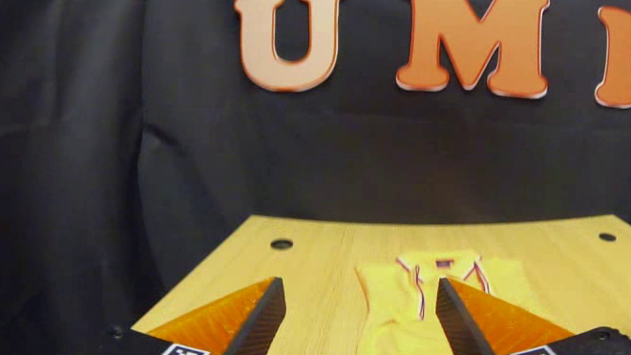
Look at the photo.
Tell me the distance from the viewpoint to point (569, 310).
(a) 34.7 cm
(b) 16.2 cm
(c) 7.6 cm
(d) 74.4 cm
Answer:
(a) 34.7 cm
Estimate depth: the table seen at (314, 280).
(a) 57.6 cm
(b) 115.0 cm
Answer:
(a) 57.6 cm
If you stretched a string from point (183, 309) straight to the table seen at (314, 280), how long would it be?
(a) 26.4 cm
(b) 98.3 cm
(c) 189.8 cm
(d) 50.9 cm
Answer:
(a) 26.4 cm
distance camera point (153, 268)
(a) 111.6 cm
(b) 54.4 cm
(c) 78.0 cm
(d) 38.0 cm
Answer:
(c) 78.0 cm
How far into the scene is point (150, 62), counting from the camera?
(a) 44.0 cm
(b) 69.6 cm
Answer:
(b) 69.6 cm
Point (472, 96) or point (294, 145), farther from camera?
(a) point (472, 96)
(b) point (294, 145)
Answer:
(b) point (294, 145)
